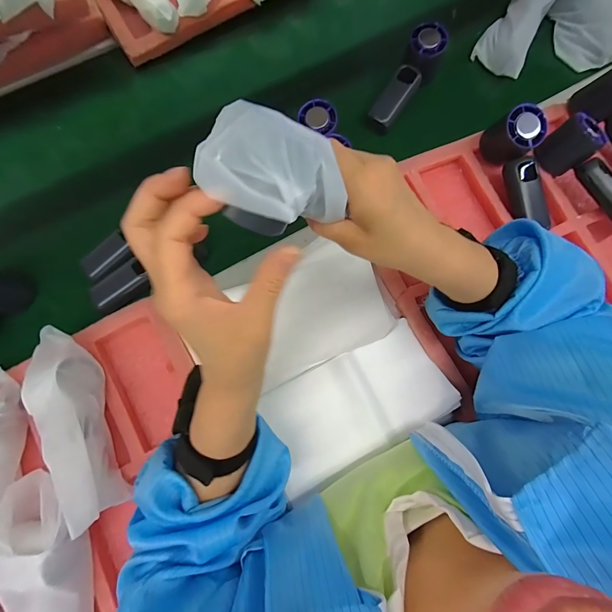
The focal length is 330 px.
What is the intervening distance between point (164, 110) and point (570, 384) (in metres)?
0.684

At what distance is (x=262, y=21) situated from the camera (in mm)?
554

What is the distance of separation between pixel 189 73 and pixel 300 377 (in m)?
0.518

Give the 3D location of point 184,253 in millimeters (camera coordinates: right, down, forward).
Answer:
(-67, -29, 183)

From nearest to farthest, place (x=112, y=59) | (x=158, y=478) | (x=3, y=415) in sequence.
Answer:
(x=158, y=478) < (x=3, y=415) < (x=112, y=59)

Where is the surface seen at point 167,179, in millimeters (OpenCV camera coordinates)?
(-82, -75, 197)

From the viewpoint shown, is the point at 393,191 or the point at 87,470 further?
the point at 87,470

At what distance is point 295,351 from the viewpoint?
1.255ft

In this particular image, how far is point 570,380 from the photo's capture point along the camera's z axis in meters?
0.243

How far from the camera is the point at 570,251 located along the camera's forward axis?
1.034 ft

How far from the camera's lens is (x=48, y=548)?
293mm

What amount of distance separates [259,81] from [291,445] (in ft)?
1.833

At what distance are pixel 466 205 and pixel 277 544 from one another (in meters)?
0.449

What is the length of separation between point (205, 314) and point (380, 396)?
25.1 centimetres

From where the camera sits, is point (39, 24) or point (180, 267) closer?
point (180, 267)

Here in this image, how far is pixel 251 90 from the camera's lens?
0.550m

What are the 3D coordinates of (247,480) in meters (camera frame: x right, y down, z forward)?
(-0.049, 0.146, 0.278)

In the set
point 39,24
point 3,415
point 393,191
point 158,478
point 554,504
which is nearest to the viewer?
point 554,504

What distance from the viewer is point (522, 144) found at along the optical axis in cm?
40.0

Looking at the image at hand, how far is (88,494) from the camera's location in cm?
30.8

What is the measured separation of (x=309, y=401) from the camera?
38.0 centimetres

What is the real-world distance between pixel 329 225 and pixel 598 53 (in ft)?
1.927

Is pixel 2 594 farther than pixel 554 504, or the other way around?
pixel 2 594
